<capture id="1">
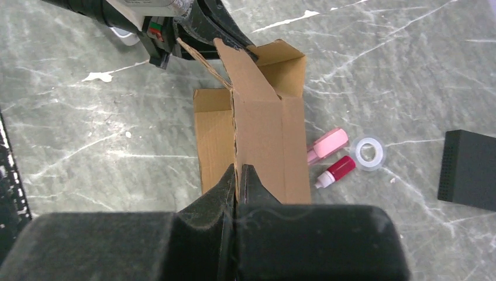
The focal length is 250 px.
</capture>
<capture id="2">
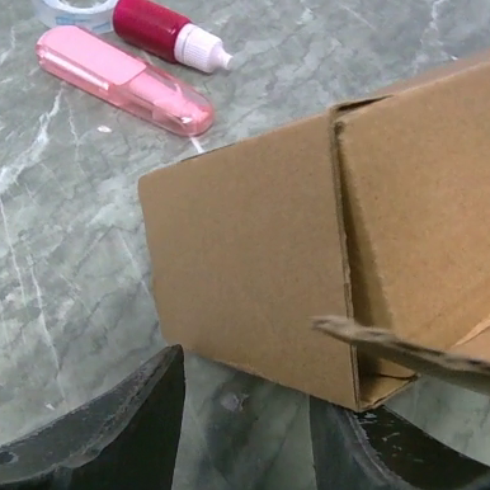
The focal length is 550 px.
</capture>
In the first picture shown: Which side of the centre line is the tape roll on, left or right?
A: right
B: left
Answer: A
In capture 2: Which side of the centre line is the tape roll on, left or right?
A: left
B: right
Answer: A
